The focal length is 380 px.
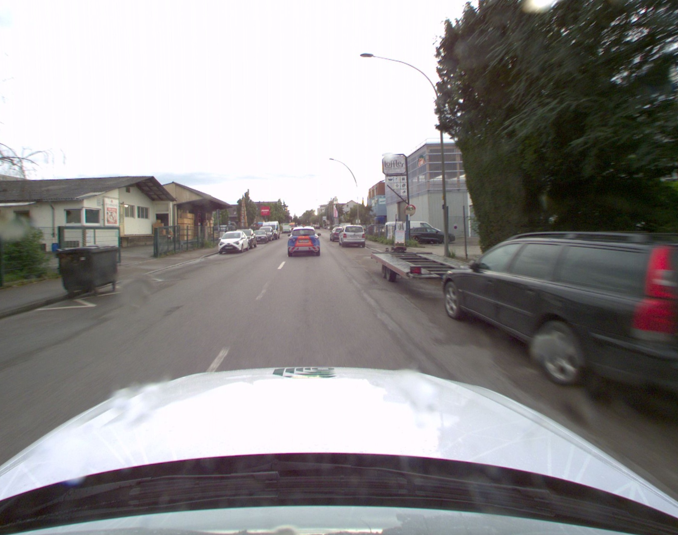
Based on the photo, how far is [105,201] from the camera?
87.1ft

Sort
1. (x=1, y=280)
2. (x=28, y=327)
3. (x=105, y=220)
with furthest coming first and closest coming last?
1. (x=105, y=220)
2. (x=1, y=280)
3. (x=28, y=327)

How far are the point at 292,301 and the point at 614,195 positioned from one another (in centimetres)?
943

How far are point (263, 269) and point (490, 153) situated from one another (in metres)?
8.39

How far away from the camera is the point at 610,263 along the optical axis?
3545 mm

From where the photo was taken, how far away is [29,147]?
37.4 feet

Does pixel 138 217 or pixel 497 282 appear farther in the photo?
pixel 138 217

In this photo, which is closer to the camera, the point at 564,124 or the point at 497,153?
the point at 564,124

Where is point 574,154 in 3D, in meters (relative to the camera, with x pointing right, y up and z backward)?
(5.39, 2.63, -9.13)

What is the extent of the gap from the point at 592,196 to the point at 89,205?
28.4 metres

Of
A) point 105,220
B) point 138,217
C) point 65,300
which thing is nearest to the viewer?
point 65,300

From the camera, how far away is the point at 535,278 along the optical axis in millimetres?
4290

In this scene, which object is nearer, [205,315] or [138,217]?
[205,315]

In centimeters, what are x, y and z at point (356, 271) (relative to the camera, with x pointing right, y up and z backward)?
(51, -10, -1276)

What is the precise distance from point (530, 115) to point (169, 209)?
40.5 meters

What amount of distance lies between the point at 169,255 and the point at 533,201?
18.2 meters

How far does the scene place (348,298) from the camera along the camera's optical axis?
26.6 feet

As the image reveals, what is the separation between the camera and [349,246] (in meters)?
28.3

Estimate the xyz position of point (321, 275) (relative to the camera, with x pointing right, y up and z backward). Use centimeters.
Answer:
(-60, -22, -1185)

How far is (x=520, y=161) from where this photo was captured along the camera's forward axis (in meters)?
10.3

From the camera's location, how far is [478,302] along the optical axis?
560 cm

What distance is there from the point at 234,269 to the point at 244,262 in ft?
9.98

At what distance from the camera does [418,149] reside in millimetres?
55239
